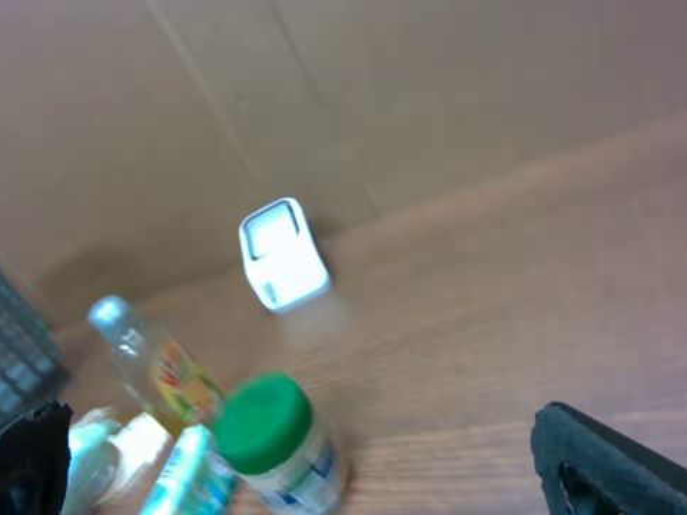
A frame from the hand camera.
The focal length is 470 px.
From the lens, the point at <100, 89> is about 0.628m away.
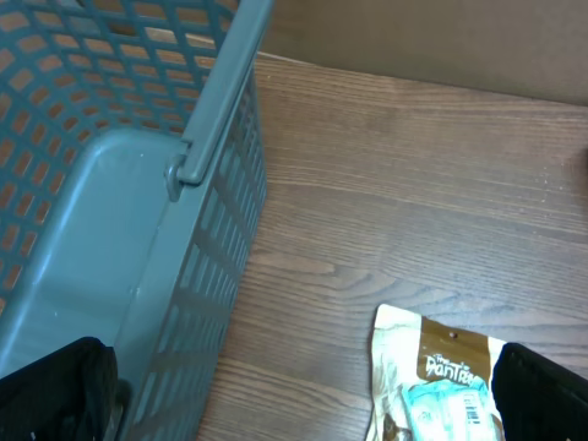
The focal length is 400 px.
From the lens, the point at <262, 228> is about 0.456m away.
